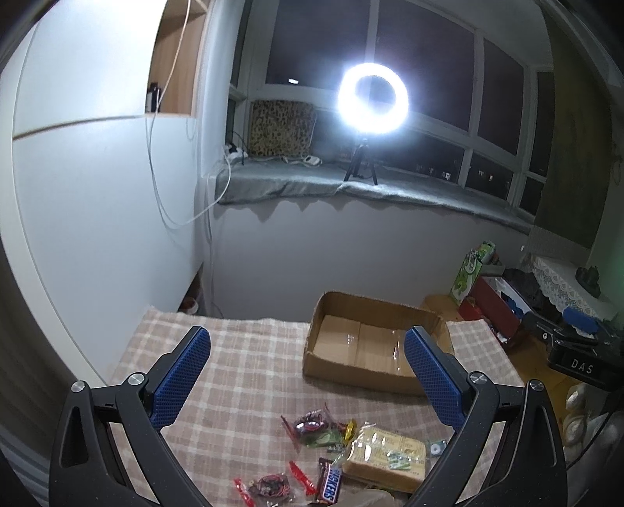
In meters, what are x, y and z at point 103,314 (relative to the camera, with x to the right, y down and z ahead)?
(-0.331, 0.089, 0.279)

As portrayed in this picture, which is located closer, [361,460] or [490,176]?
[361,460]

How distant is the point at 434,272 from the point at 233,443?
966mm

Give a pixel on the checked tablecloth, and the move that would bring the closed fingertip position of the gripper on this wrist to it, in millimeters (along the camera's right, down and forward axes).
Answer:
(250, 359), offset (-97, 134, 244)

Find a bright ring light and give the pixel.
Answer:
(373, 100)

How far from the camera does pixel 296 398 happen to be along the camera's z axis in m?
0.321

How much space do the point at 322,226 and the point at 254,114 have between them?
2.806 feet

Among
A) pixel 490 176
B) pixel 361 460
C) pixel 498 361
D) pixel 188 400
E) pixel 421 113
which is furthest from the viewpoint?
pixel 490 176

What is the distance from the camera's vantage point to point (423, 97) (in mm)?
1180

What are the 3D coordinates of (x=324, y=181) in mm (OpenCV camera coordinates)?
(54, -247, 738)

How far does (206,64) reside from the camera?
499mm

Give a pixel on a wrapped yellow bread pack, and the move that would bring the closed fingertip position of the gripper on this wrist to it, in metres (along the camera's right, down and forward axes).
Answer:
[390,454], offset (0.102, 0.203, 0.077)

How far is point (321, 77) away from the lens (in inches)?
44.47

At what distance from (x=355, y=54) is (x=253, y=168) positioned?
1.064m

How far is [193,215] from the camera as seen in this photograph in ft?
2.266

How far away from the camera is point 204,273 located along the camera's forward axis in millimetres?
859

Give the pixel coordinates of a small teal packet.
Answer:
(438, 449)

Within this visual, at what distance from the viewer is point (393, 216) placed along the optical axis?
2.626ft

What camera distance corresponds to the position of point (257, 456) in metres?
0.230

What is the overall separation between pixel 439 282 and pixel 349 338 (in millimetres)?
747

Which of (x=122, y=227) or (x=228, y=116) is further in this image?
(x=228, y=116)
